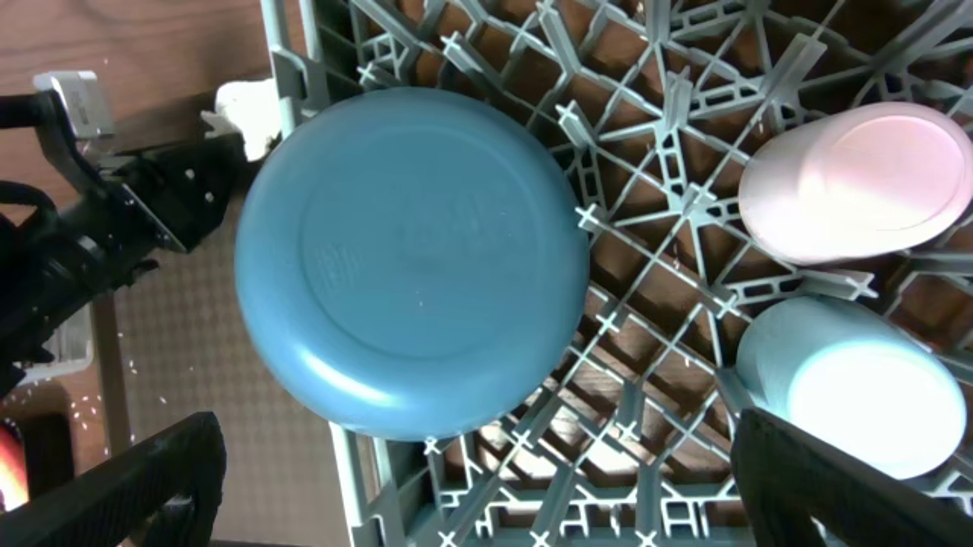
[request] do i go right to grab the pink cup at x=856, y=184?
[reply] yes
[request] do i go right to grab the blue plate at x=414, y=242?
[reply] no
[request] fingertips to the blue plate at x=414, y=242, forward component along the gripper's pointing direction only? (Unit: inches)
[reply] roughly 6.1 inches
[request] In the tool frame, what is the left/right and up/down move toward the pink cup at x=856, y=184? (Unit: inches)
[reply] right 5.7 inches and up 0.9 inches
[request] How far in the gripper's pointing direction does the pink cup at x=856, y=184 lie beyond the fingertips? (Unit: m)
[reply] roughly 0.116 meters
